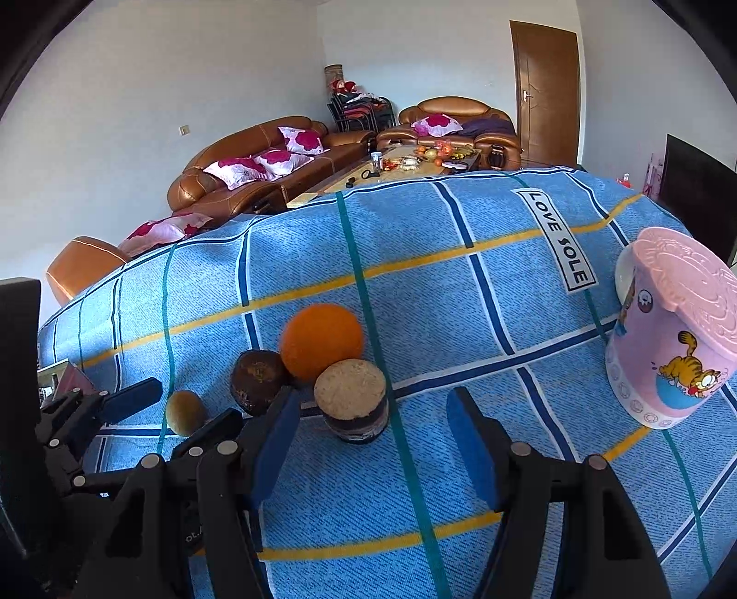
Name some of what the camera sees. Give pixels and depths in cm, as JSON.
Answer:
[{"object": "dark cork-topped cylinder", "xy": [352, 400], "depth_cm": 12.0}]

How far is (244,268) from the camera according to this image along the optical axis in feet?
0.599

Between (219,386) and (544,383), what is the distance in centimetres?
20.4

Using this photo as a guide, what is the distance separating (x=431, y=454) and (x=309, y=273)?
0.133m

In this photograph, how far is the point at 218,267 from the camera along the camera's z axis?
0.185 metres

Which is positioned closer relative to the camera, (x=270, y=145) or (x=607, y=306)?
(x=607, y=306)

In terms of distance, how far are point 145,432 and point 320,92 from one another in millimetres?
4246

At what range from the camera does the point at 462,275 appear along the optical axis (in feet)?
0.577

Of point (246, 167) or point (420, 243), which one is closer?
point (420, 243)

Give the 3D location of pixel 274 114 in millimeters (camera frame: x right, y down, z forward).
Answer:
(-1096, -2293, 2462)

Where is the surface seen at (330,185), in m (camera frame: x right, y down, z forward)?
(-0.219, -0.699, 1.385)

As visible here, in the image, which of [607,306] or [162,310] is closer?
[607,306]

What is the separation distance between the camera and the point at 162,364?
0.579ft

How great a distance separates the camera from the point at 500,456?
6.9 centimetres

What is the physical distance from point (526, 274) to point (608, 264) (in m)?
0.086

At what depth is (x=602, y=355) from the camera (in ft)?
0.464

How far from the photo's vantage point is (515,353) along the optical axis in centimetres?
15.6

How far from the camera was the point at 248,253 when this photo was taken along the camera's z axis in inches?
7.39
